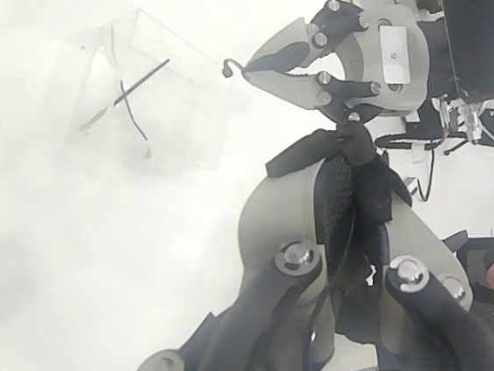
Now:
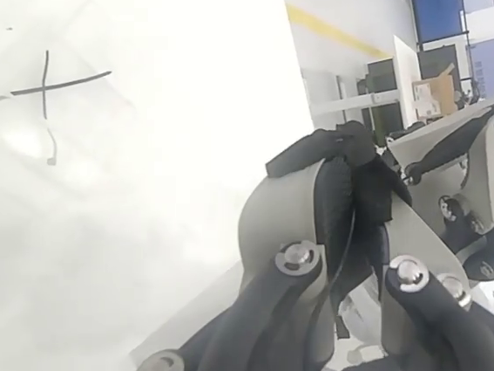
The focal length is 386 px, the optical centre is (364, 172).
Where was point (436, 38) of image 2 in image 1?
out of view
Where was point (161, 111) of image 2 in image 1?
[218, 77]
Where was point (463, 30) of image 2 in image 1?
out of view
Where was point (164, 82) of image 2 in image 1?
[213, 47]
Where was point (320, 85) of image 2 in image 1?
out of view
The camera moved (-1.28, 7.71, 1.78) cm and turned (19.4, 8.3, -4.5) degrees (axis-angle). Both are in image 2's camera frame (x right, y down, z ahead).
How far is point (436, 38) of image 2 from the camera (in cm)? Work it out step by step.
Same point in image 1: out of view, so can't triangulate
Depth by eye ≈ 601.2 cm
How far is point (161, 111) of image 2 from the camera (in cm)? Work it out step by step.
Same point in image 1: (218, 77)
Lens distortion: small
Corrected for the turn = (218, 77) rotated by (-19.4, -8.3, 4.5) degrees = (159, 194)
Parallax in y = 194 - 111 = 83 px
Pixels from centre = 194 - 172 = 22 px
Depth = (focal length * move down - pixels from centre * move ahead) / parallax = (386 * 7.71 - 22 * 1.78) / 83 = (2976.06 - 39.16) / 83 = 2936.9 / 83 = 35.4 cm
